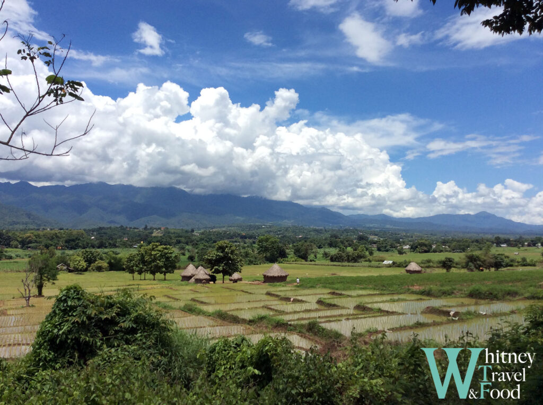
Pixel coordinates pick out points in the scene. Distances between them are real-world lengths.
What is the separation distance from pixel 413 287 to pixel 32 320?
27.2m

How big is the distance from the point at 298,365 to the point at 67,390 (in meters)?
3.21

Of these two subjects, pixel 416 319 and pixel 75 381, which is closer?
pixel 75 381

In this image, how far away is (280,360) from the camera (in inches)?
235

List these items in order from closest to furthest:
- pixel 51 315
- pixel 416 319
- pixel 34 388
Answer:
pixel 34 388 → pixel 51 315 → pixel 416 319

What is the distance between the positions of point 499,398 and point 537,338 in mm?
2239

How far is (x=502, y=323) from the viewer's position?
1481cm

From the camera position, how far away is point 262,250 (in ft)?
248

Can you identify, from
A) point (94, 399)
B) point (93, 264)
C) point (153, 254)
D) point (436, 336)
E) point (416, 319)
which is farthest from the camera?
point (93, 264)

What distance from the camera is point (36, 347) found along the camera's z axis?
7.21 meters

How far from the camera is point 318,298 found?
83.0 feet

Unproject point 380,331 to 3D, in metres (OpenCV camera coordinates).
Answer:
(4.54, 5.37, 14.41)

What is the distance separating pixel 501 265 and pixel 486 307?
107ft

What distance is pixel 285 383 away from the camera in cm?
511

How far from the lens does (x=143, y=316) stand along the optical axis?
7875mm

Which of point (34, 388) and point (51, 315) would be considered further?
point (51, 315)

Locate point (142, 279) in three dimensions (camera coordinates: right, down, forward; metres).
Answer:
(-17.06, 10.27, 45.84)

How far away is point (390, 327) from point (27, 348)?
47.1 ft

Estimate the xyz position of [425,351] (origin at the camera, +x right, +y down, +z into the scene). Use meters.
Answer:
(2.29, 2.22, 5.15)

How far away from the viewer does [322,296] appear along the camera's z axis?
26.7 m

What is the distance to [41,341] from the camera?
7.21 metres

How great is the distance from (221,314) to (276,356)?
45.2 ft

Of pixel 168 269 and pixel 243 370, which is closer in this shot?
pixel 243 370
